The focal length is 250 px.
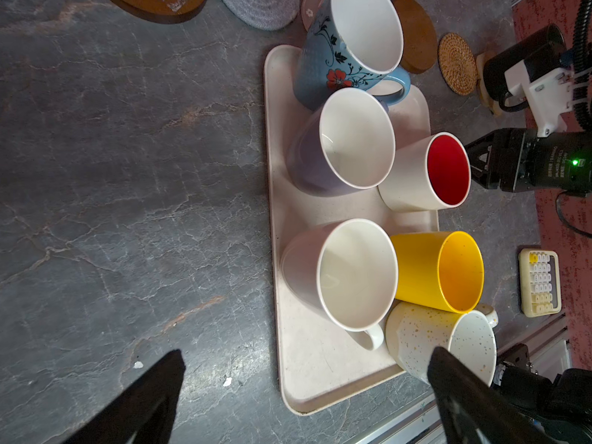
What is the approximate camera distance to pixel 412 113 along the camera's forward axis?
1.260 feet

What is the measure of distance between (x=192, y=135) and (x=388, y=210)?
0.26m

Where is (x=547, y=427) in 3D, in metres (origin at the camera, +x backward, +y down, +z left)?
(-0.334, 0.269, -0.351)

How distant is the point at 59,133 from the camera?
20.6cm

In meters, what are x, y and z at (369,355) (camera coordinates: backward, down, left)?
(-0.316, 0.160, -0.094)

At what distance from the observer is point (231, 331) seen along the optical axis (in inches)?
9.89

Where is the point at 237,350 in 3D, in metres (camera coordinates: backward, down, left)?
(-0.252, 0.120, 0.058)

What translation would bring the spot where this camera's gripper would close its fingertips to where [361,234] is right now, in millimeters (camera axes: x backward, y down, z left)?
(-124, -40, -55)

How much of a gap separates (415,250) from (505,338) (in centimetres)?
37.1

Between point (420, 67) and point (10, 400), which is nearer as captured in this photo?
point (10, 400)

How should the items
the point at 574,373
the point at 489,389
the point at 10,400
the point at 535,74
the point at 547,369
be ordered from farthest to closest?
the point at 547,369 > the point at 574,373 > the point at 535,74 > the point at 10,400 > the point at 489,389

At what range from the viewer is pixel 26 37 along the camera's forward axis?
0.20 metres

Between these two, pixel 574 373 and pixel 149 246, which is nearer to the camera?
pixel 149 246

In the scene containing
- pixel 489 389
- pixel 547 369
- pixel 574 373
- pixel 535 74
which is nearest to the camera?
pixel 489 389

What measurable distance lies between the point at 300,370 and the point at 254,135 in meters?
0.25

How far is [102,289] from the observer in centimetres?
21.2

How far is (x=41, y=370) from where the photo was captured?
0.633 ft

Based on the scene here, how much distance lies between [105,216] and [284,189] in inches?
6.46

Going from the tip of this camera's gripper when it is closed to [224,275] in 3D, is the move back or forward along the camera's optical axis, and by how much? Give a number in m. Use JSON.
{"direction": "forward", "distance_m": 0.157}

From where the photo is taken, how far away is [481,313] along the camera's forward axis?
10.68 inches

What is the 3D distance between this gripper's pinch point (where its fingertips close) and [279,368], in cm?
18.8

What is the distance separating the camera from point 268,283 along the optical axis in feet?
0.89

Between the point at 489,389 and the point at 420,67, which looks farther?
the point at 420,67

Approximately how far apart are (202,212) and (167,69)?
13.3 centimetres

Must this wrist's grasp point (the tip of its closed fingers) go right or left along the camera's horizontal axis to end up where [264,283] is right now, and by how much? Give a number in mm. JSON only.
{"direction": "left", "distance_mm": 37}

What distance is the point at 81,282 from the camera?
206mm

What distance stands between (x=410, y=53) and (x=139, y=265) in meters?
0.45
